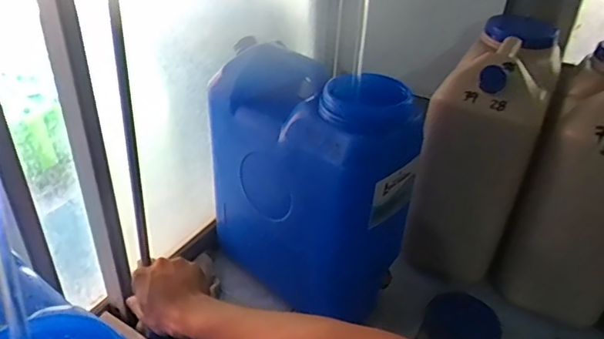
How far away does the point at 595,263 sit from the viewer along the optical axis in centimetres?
82.5

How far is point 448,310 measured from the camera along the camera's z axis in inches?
34.18

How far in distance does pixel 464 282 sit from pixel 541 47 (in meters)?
0.419

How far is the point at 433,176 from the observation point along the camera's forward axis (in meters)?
0.872

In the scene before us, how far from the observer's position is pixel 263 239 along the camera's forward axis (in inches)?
31.63

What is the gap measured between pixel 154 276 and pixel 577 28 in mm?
898

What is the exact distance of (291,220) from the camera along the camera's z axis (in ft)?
2.427

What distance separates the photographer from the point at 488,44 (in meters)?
0.899

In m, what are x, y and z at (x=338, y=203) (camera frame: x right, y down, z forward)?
(0.050, 0.046, 0.704)

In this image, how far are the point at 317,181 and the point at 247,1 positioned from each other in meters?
0.346

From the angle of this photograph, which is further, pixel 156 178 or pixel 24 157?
pixel 156 178

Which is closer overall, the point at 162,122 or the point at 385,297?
the point at 162,122

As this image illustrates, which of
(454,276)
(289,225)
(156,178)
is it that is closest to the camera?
(289,225)

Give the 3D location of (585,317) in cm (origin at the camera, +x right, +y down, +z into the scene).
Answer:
(47.1, 24.6, 86.1)

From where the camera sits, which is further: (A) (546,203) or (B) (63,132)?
(A) (546,203)

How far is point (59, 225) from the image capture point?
2.342ft

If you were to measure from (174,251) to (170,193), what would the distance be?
112mm

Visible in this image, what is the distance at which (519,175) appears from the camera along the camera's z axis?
2.623ft

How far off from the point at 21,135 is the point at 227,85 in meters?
0.285

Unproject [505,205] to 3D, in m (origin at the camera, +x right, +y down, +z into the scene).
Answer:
(0.331, 0.058, 0.846)

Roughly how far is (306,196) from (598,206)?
43.5cm

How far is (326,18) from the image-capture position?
108.8 cm

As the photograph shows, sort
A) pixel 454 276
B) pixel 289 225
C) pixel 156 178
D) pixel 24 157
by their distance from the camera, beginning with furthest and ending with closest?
pixel 454 276, pixel 156 178, pixel 289 225, pixel 24 157
